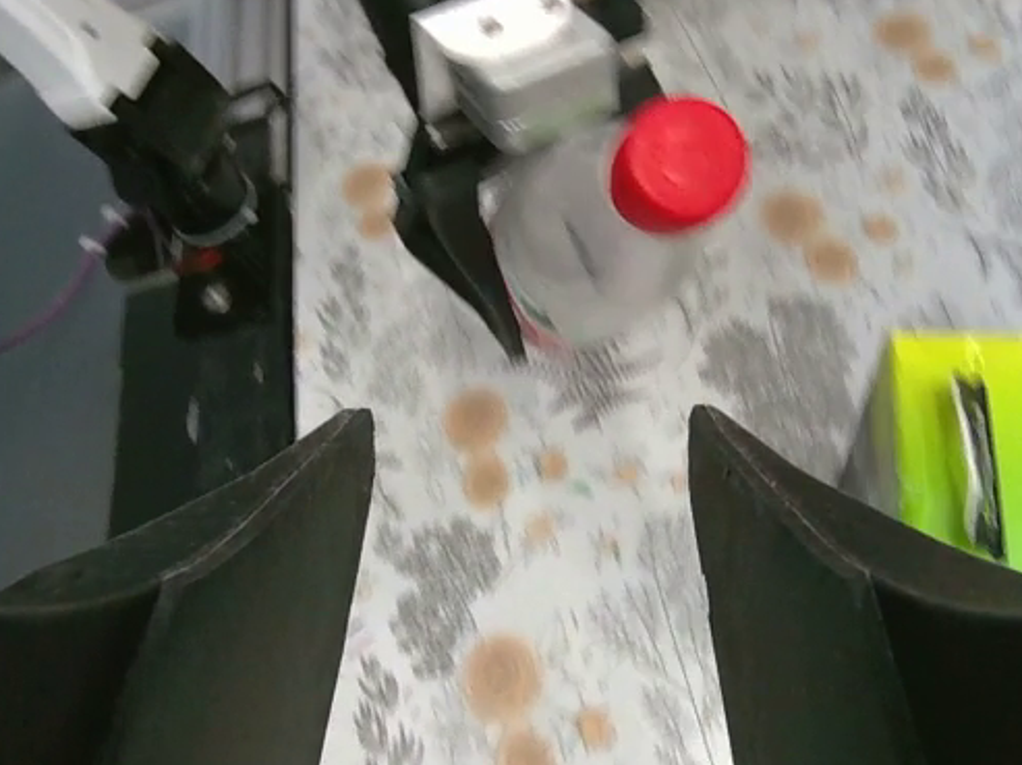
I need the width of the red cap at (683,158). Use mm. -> Close to 28 millimeters.
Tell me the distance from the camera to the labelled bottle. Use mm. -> Estimated at 192 millimeters.
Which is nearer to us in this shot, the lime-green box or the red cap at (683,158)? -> The red cap, I think.
